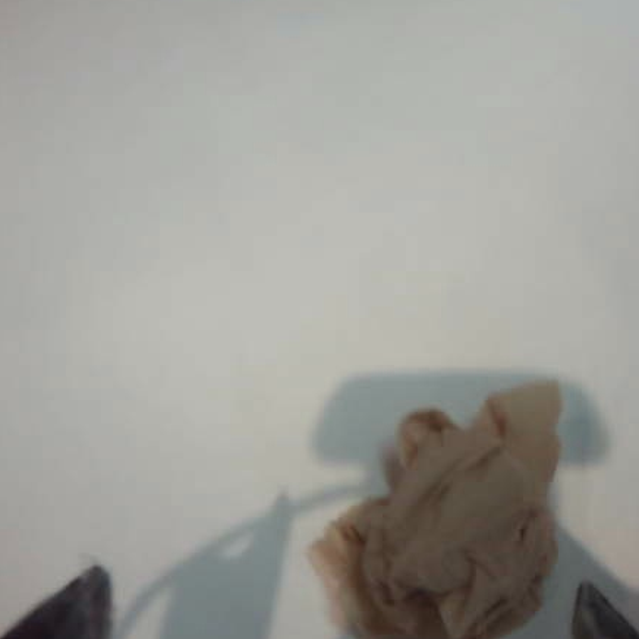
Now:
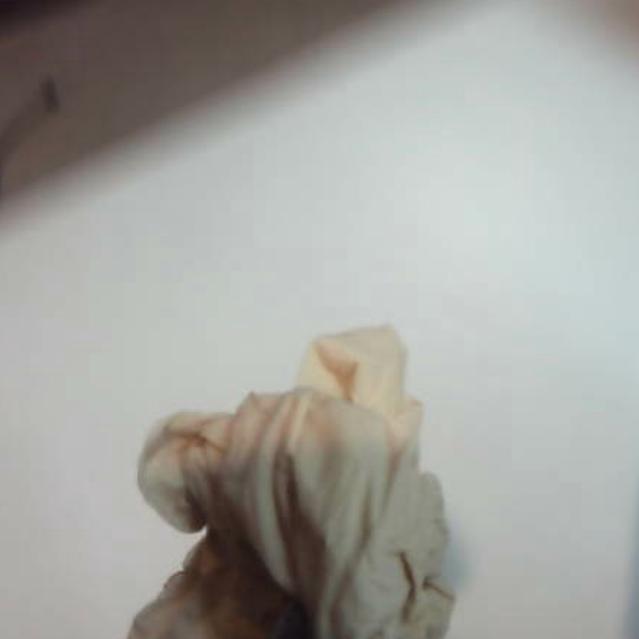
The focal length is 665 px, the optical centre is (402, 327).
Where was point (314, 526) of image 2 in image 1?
moved
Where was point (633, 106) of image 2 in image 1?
out of view
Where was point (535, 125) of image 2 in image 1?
out of view
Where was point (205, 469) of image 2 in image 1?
moved
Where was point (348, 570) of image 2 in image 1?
moved
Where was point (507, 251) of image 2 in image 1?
out of view
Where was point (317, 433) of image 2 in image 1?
moved
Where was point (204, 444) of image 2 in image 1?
moved
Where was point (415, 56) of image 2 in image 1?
out of view
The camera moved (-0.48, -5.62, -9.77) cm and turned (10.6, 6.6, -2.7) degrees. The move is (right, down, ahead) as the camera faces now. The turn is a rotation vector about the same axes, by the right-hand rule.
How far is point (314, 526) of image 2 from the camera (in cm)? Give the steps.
Same point in image 1: it moved, so can't triangulate
Estimated depth ≈ 9.4 cm
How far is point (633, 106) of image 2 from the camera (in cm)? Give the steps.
Same point in image 1: out of view, so can't triangulate
Estimated depth ≈ 48.7 cm
